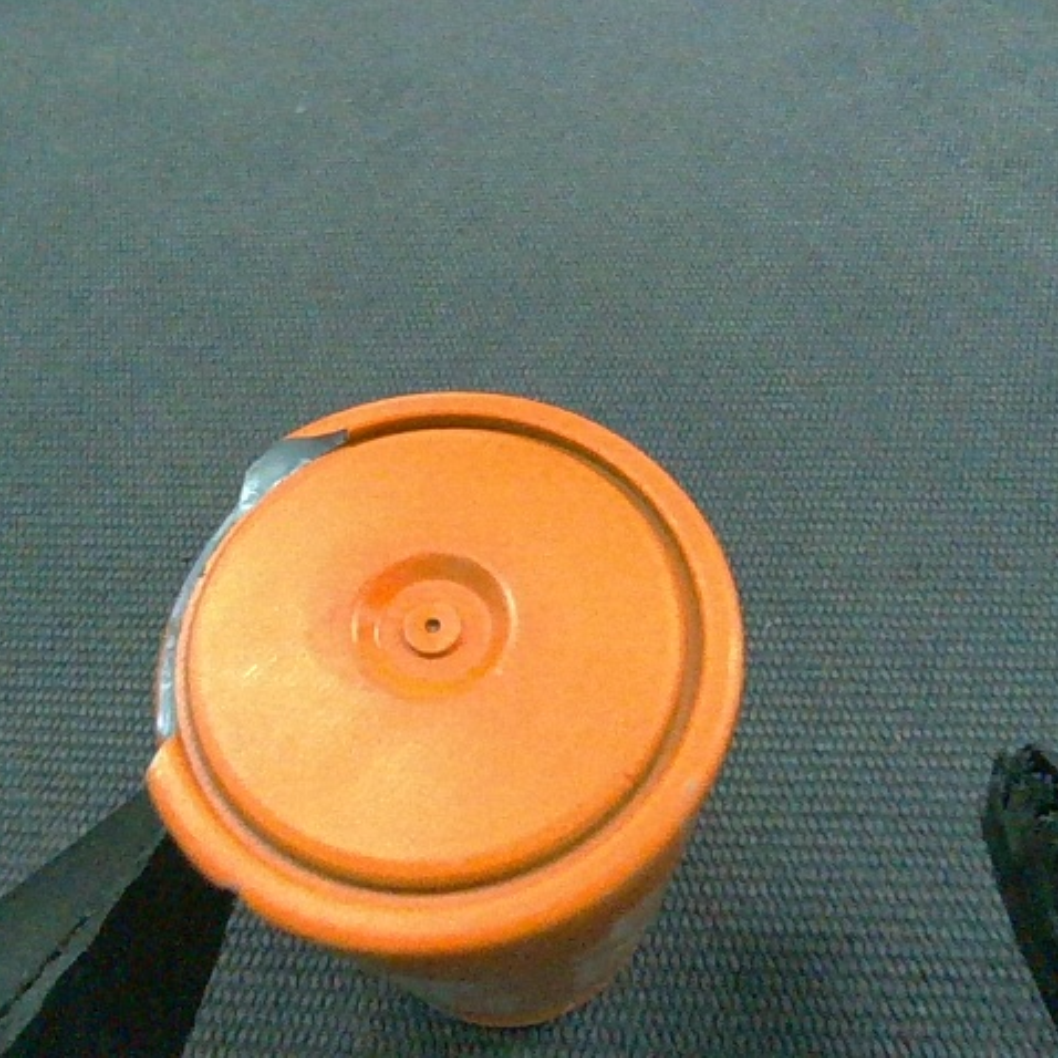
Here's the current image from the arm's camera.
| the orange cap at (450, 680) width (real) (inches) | 1.7 |
